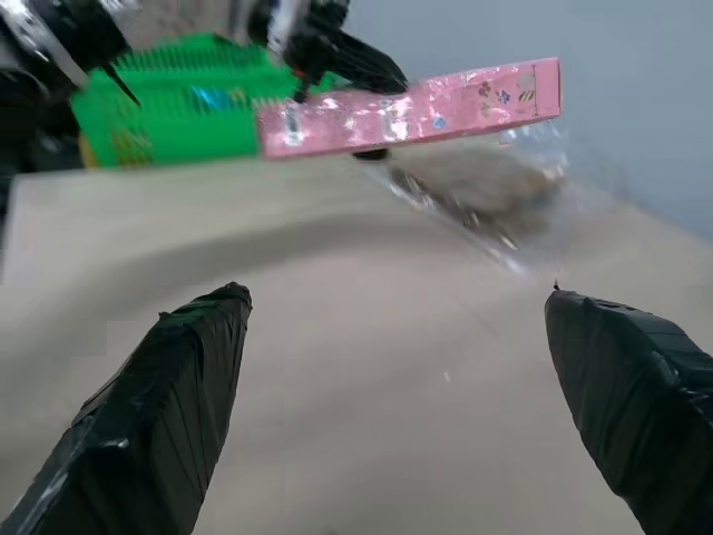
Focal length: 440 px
Is the spot at pixel <515, 101> less than 300 mm out from the lens?
Answer:
No
Which is further into the scene, the spot at pixel <255, 28> or the spot at pixel <85, 149>?
Answer:
The spot at pixel <85, 149> is further away.
please estimate depth for the spot at pixel <234, 295>
Report lengths in millimetres. A rough figure will do.
Answer:
The depth is 93 mm.
If you measured straight from the spot at pixel <234, 295> to the spot at pixel <326, 114> with a ruler, what would you get (millimetres)? A rough figure will do.
Answer:
The distance is about 323 mm.
How far off is the spot at pixel <177, 424> from whoever took this picture (millimetres)? A rough figure will do.
Answer:
Roughly 63 mm from the viewpoint.
Looking at this photo, what's the depth of the spot at pixel <550, 250> (millimetres)? A rough figure will do.
Answer:
I'd say 479 mm.
Give me the depth of the spot at pixel <326, 114>. Report lengths in millimetres. A rough figure will do.
Answer:
Roughly 384 mm from the viewpoint.
